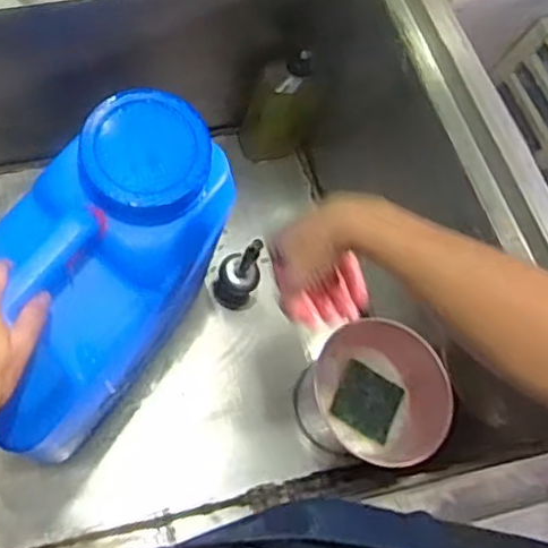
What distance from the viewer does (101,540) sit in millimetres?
912

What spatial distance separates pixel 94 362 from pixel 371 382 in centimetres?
41.6

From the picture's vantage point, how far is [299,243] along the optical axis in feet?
1.880

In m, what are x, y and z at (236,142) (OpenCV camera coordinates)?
(-0.066, -0.224, 1.087)

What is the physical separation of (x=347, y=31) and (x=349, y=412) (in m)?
0.477

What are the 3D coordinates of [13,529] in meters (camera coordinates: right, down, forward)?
(-0.337, 0.311, 0.886)

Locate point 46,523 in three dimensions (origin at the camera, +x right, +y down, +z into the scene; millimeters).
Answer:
(-295, 304, 894)

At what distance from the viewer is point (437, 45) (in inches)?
27.66

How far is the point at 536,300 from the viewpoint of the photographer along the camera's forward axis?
1.580ft

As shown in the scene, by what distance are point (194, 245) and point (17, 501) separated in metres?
0.454

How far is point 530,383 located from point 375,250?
0.129m

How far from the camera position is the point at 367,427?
90.9 centimetres

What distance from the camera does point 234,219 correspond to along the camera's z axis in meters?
1.083

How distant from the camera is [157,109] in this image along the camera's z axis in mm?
601

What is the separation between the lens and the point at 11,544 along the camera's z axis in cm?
88.7

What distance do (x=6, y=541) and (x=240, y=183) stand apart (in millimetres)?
603

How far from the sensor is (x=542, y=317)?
480mm
